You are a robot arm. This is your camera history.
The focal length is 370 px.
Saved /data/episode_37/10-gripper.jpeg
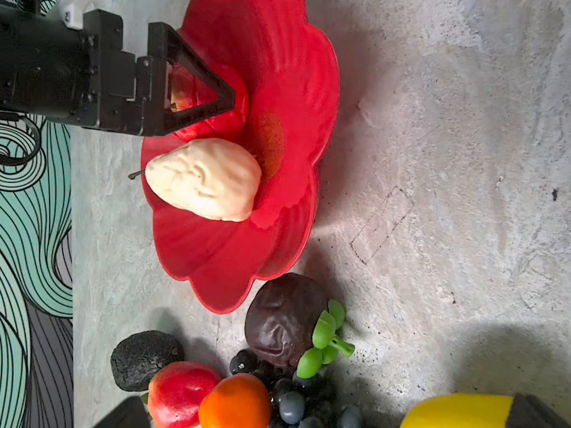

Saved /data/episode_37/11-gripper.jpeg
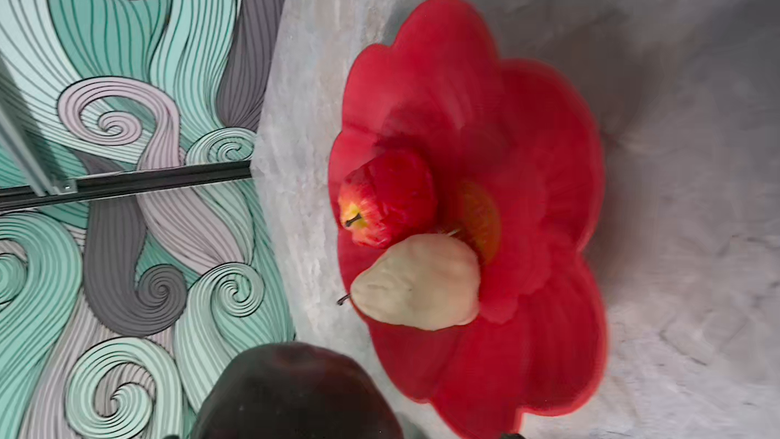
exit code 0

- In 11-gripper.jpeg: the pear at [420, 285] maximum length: 87mm
